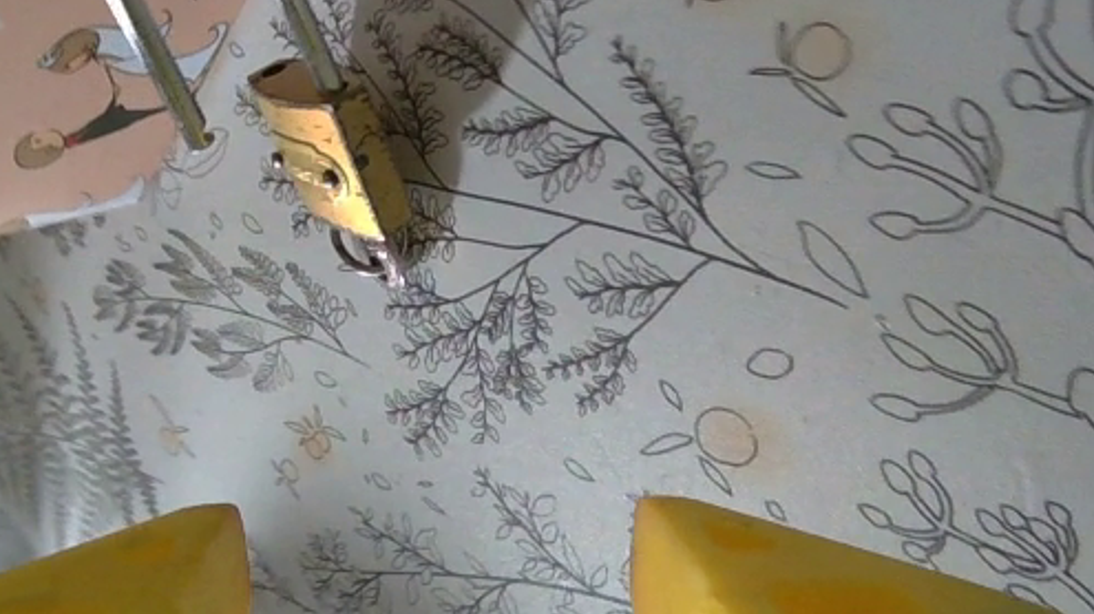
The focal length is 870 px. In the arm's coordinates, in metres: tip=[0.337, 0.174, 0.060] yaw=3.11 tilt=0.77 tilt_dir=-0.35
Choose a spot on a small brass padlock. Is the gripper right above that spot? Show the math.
Small brass padlock: pixel (330, 140)
Spot straight below the gripper: (657, 397)
Offset right in the image ≈ -0.045 m
Offset up in the image ≈ 0.038 m
Image right, in the arm's axes = (cos(yaw), sin(yaw)) = (cos(3.11), sin(3.11)) = (-1.000, 0.032)
Image up, in the arm's axes = (-sin(yaw), cos(yaw)) = (-0.032, -1.000)
Move = offset right × image right + offset up × image up = -0.045 × (-1.000, 0.032) + 0.038 × (-0.032, -1.000) = (0.044, -0.039) m
New position = tip + move = (0.337, 0.174) + (0.044, -0.039) = (0.381, 0.135) m
Distance to move = √(0.044² + (-0.039)²) = 0.059 m
Lined up (within 0.02 m)? 0.059 ≥ 0.02, so no
